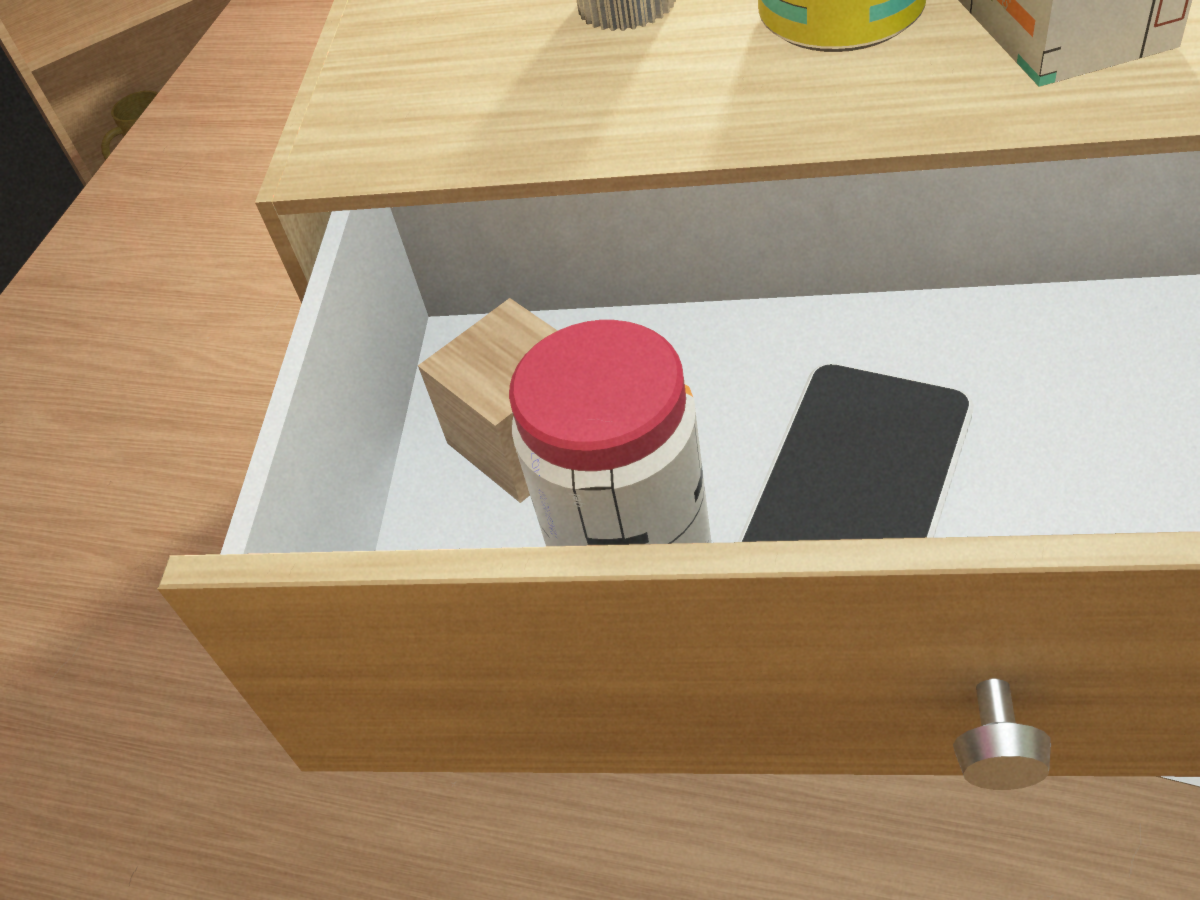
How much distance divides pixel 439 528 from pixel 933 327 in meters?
0.244

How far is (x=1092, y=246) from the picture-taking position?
1.759 feet

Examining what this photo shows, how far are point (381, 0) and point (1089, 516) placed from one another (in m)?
0.379

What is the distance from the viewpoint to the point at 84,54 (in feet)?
4.968

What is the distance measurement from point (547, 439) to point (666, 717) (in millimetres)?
101

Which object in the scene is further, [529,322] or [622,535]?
[529,322]

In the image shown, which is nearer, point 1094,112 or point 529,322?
point 1094,112

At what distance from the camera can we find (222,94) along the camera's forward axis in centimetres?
104.8

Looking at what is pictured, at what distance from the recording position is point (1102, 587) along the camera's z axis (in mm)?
317

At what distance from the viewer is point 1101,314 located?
53.7 cm

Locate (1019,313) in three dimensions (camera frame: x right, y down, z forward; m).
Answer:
(0.193, -0.063, 0.545)

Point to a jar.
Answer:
(609,438)

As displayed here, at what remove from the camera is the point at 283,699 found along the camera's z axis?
0.404 metres

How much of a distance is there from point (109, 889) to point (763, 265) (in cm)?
44.6

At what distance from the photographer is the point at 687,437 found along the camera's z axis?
0.401 m

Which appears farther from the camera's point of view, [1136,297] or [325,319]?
[1136,297]

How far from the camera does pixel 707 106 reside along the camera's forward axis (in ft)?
1.474

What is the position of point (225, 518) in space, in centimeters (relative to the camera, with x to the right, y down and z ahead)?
(-23.3, 4.3, 73.5)
